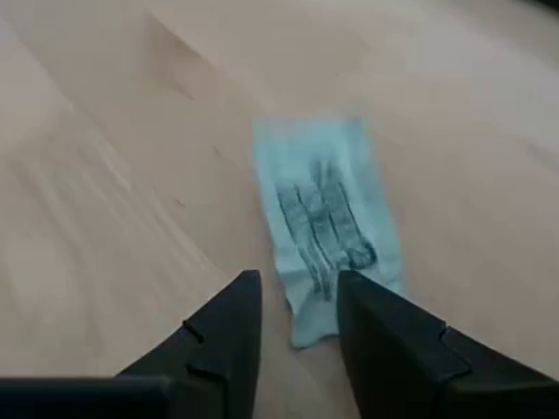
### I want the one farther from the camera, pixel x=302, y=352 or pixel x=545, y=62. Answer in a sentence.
I think pixel x=545, y=62.

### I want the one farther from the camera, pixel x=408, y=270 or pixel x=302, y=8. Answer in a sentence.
I think pixel x=302, y=8.

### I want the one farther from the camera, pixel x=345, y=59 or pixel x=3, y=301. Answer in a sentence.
I think pixel x=345, y=59.

